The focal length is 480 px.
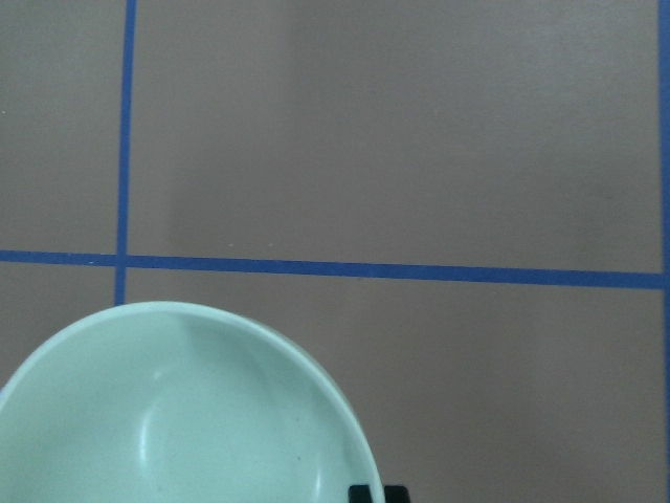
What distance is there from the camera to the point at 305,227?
1.166 feet

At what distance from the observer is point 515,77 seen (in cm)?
32.3

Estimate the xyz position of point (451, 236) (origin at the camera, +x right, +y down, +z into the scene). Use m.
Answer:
(0.079, -0.009, 0.328)

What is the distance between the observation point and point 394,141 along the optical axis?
34.2cm

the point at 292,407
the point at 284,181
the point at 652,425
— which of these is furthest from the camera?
the point at 284,181

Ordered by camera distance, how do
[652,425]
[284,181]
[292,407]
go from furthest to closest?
1. [284,181]
2. [652,425]
3. [292,407]

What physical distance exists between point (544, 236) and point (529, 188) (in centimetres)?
3.3

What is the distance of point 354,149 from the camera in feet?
1.146

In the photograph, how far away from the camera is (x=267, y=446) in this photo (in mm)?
182

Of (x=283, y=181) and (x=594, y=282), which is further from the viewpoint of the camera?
(x=283, y=181)

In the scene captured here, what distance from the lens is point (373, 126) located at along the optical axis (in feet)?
1.137

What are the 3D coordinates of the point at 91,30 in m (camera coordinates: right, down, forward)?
(-0.211, -0.189, 0.417)

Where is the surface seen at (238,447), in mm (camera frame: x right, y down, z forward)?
(-37, 75, 183)

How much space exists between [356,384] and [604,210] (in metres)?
0.199

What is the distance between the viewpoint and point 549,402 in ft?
1.008

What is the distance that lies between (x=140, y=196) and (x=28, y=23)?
0.206 meters

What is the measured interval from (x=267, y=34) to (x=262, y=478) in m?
0.317

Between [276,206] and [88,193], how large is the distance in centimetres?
17.1

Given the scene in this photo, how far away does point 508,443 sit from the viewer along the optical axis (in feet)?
1.024

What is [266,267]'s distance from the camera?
1.185ft

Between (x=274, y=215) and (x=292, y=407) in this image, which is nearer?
(x=292, y=407)

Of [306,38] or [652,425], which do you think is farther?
[306,38]

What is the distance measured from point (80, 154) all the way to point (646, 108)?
1.402 feet
